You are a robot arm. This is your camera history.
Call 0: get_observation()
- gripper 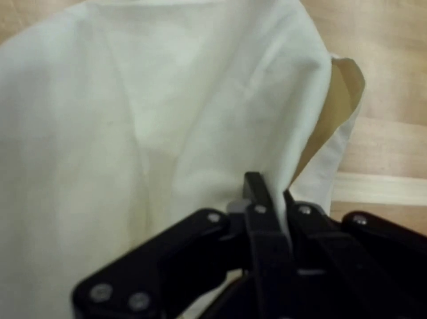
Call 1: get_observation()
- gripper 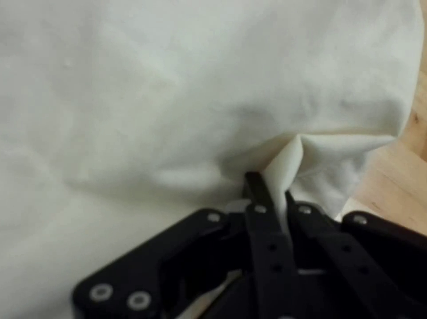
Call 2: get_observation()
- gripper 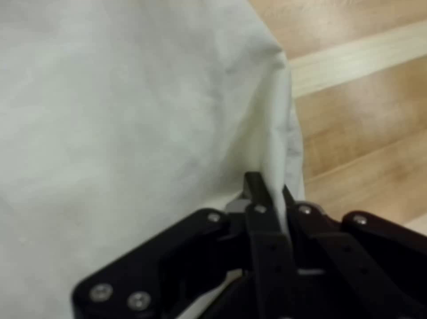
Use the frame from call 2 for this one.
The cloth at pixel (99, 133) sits 18.7 cm from the camera.
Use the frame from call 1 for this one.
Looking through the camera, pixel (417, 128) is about 23.8 cm away.
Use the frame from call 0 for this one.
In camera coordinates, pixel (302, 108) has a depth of 16.6 cm.
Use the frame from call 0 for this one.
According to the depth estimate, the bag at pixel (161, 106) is 23.9 cm from the camera.
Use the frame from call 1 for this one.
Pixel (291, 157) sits 16.3 cm from the camera.
